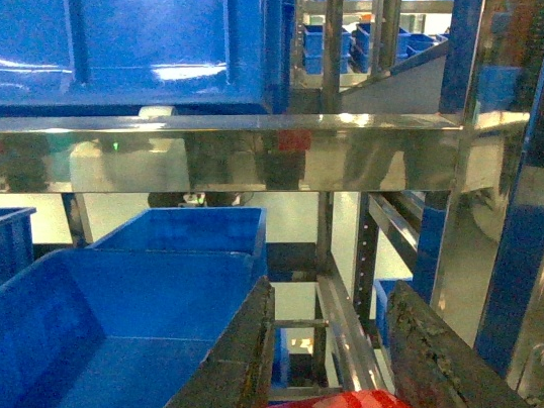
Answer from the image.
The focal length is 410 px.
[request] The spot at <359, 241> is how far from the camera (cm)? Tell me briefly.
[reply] The estimated depth of the spot at <359, 241> from the camera is 98.4 centimeters.
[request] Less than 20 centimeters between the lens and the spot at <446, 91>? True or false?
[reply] false
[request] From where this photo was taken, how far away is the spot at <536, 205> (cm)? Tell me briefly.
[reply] Along the camera's viewing axis, the spot at <536, 205> is 23.3 centimeters out.
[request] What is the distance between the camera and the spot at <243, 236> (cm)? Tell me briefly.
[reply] In this image, the depth of the spot at <243, 236> is roughly 105.4 centimeters.
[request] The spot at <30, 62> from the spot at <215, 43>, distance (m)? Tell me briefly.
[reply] The spot at <30, 62> and the spot at <215, 43> are 0.126 meters apart.
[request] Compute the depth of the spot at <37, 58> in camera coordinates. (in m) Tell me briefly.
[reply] Looking through the camera, the spot at <37, 58> is about 0.274 meters away.
